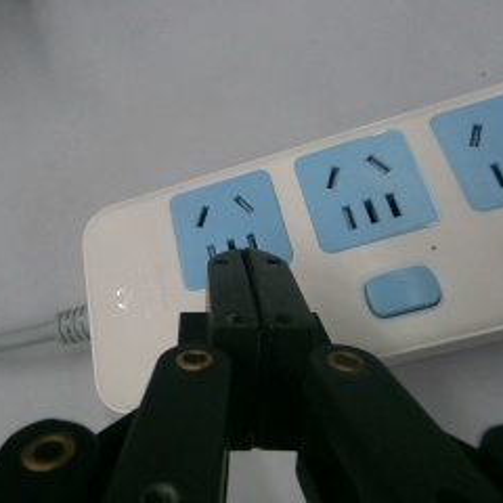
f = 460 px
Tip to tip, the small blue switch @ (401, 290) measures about 1.8 centimetres.
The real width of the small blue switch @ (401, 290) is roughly 1.1 centimetres.
